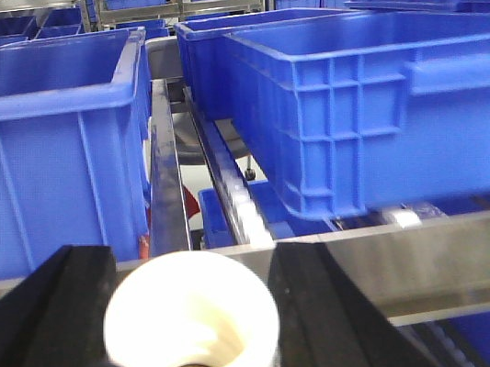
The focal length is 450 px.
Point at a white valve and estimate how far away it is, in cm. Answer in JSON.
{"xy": [191, 323], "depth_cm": 11.0}
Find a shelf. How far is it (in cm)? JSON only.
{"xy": [416, 260], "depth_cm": 39.4}
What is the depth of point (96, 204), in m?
0.38
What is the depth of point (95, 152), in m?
0.37
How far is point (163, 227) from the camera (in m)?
0.44
